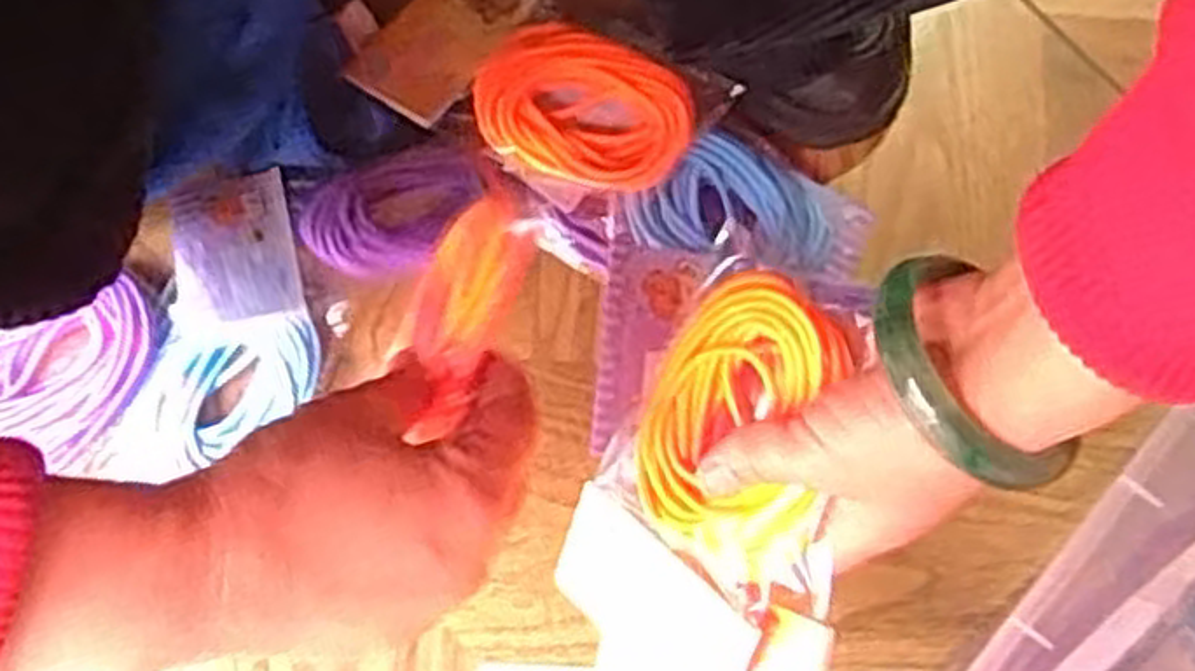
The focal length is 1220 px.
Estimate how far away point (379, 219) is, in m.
0.507
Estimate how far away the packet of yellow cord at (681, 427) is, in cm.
42.0
